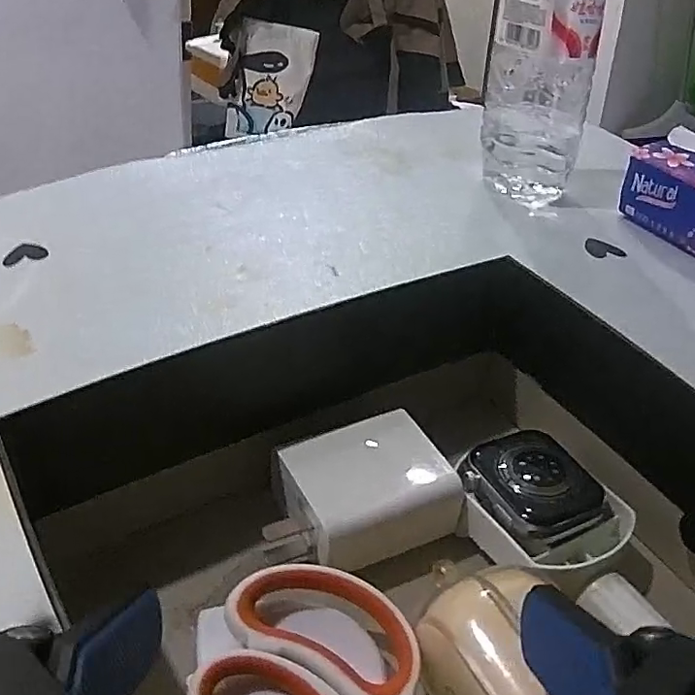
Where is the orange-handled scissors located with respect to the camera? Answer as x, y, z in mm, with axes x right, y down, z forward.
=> -8, 62, 174
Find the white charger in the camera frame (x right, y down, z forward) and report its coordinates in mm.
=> 9, 19, 229
